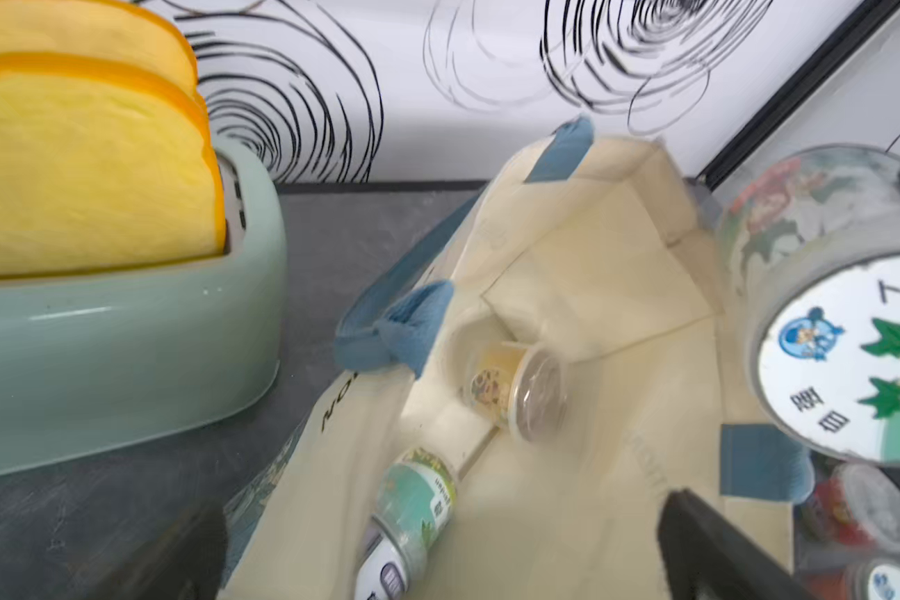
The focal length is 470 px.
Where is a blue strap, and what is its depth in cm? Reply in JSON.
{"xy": [572, 143], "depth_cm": 22.3}
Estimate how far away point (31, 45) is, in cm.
19.5
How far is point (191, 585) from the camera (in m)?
0.08
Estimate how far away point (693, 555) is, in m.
0.08
